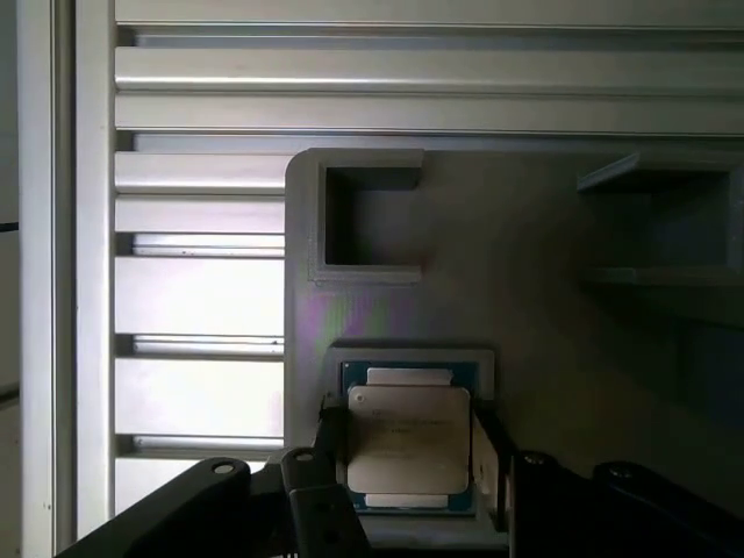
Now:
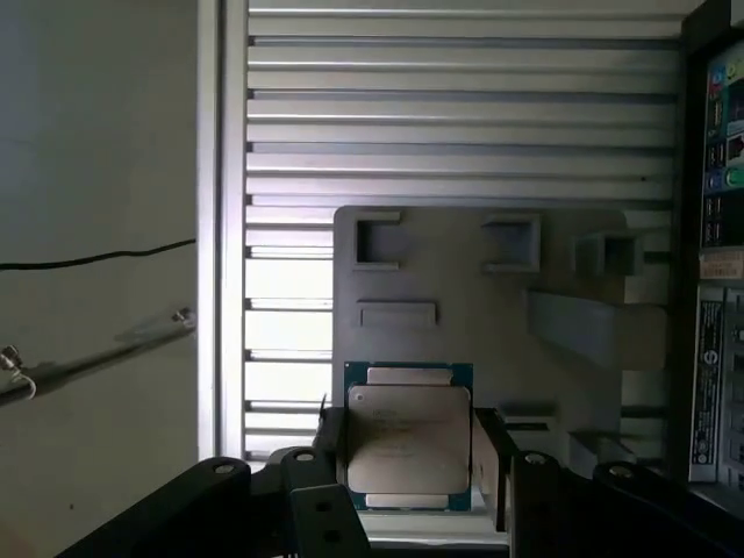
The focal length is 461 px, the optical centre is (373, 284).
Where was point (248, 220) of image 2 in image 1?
[119, 181]
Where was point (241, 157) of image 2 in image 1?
[106, 57]
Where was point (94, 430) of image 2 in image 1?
hidden
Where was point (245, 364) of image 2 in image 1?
[116, 463]
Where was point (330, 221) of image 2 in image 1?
[280, 183]
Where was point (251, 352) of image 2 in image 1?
[128, 439]
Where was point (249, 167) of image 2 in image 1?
[121, 78]
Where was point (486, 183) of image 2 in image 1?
[591, 108]
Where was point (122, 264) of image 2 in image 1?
hidden
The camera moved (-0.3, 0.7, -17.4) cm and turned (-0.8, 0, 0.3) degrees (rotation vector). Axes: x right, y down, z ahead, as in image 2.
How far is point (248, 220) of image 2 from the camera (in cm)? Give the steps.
Match in image 1: (119, 181)
Lens distortion: small
Corrected for the turn = (119, 181) rotated by (0.8, 0, -0.3) degrees = (118, 176)
Disparity in x = 118 − 248 = -130 px
Pixels from centre = 118 − 373 = -255 px
Depth = (focal length × move right − pixels from centre × move ahead) / disparity = (461 × (-0.3) − (-255) × (-17.4)) / (-130) = (-138.3 − 4437) / (-130) = -4575.3 / (-130) = 35.2 cm
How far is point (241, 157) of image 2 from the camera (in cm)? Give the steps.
Match in image 1: (106, 57)
Lens distortion: small
Corrected for the turn = (106, 57) rotated by (0.8, 0, -0.3) degrees = (103, 50)
Disparity in x = 103 − 241 = -138 px
Pixels from centre = 103 − 373 = -270 px
Depth = (focal length × move right − pixels from centre × move ahead) / disparity = (461 × (-0.3) − (-270) × (-17.4)) / (-138) = (-138.3 − 4698) / (-138) = -4836.3 / (-138) = 35.0 cm
